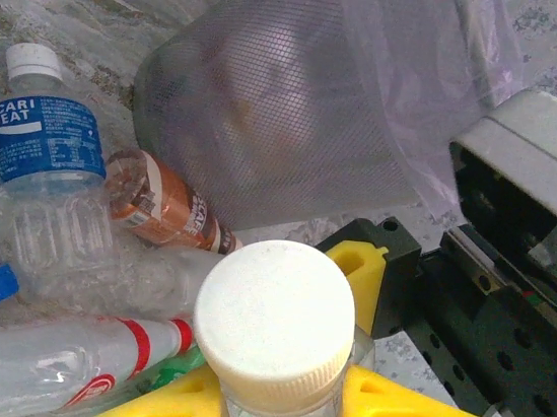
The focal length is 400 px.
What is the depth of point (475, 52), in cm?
20.6
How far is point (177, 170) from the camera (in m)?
0.35
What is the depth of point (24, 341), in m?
0.21
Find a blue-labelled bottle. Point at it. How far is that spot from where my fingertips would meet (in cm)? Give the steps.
Where the fingertips would meet: pixel (279, 392), depth ≈ 9.3 cm
Blue-labelled bottle: pixel (47, 151), depth ≈ 23.0 cm
Forward = object depth - fingertip depth = 23.0 - 9.3 = 13.7 cm
Right of the fingertips ≈ -13.3 cm
Down from the fingertips ≈ -8.8 cm
Total distance = √(forward² + right² + down²) = √(13.7² + (-13.3)² + (-8.8)²) = 21.0 cm
